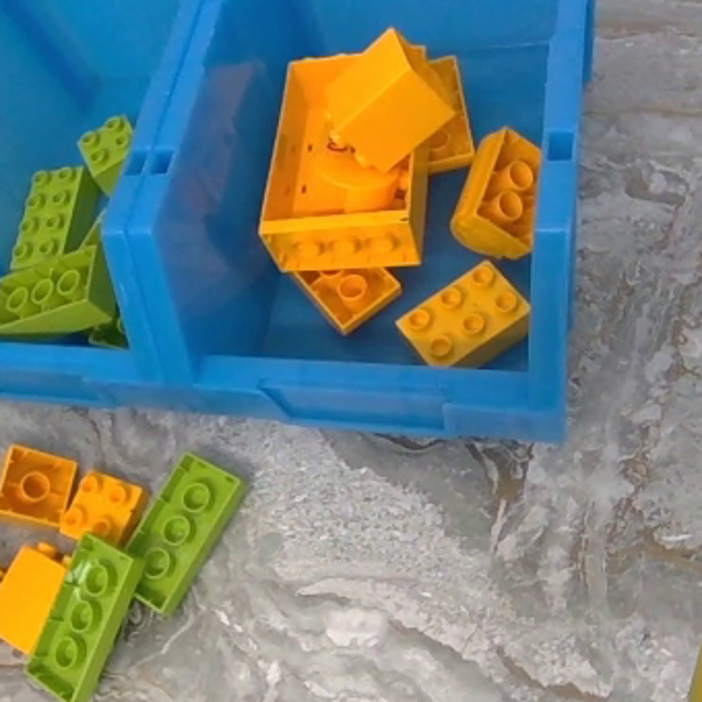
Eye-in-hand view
1. Is the left half of the image free of the part of the bright blue open-top plastic bin at (160, 3)?
No.
2. If a curtain were drawn across the photo starting from the left edge, would the green lego at (91, 605) be hidden before the centre is?
Yes.
